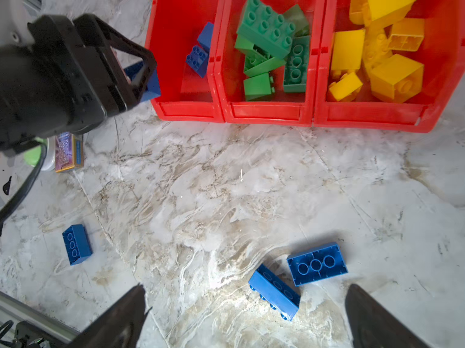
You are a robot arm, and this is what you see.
1. A gripper starting at the camera moves straight at a fixed speed. Which of the blue brick at (79, 250) or the blue lego at (318, 264) takes less time to reach?
(A) the blue brick (B) the blue lego
B
2. Which sideways direction, left or right, would not bring the gripper nearer to the blue lego at (318, 264) as the camera sees it?
(A) right (B) left
B
3. If a sideways scanning beam hits the blue brick at (79, 250) after the green brick at (297, 59), is it travelling toward the left or right?
(A) right (B) left
B
4. To shift a digital zoom from framing the green brick at (297, 59) to framing the blue brick at (79, 250), which horizontal direction must the view pan in the image, left or right?
(A) right (B) left
B
5. Assuming they are the same real size, which would fill more of this camera's frame, the blue brick at (79, 250) or the blue lego at (318, 264)?
(A) the blue brick (B) the blue lego
B
6. Suppose the image is a map with north at the top. Is the blue brick at (79, 250) north of the green brick at (297, 59)?
(A) no (B) yes
A
